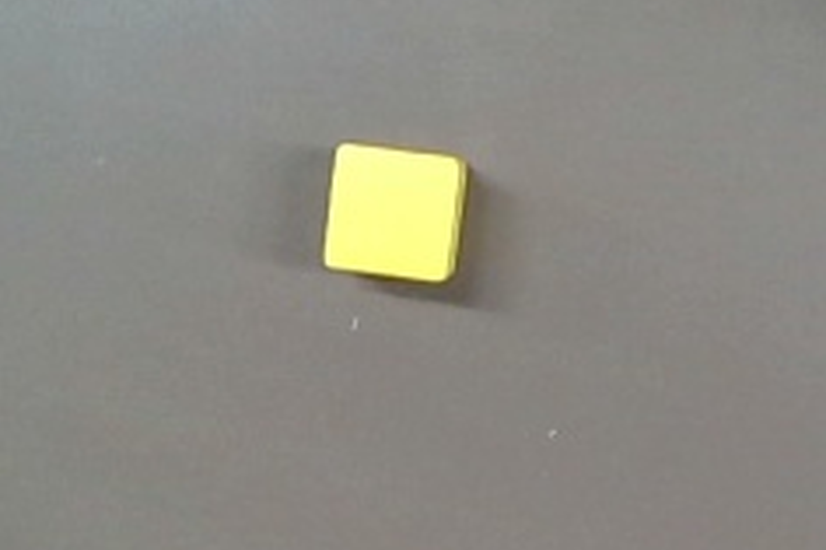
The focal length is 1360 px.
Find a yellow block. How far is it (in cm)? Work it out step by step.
Position in the image: (400, 197)
Edge pixels: (329, 204), (461, 221)
Apparent span = sqrt((461 - 329)**2 + (221 - 204)**2) = 133 px
Physical span ~ 5.3 cm
Distance from the camera = focal length * physical span / apparent span = 1360 * 5.3 / 133 = 54.2 cm
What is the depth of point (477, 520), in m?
0.603
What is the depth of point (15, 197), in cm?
59.1
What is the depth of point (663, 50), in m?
0.575
